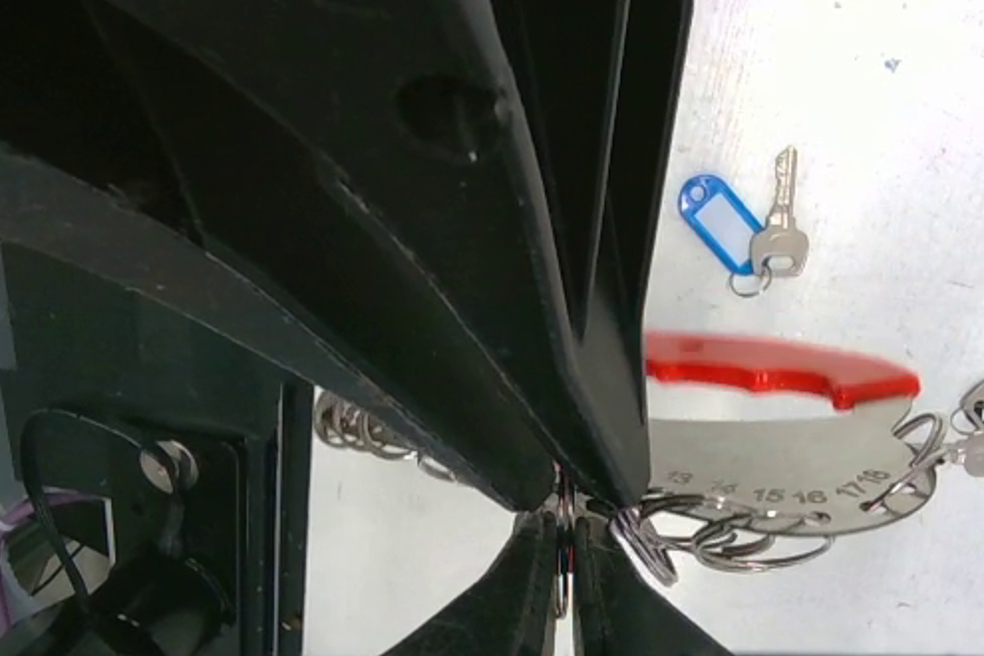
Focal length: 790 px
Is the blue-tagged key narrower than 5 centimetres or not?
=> Yep
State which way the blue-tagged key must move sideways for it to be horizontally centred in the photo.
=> Left
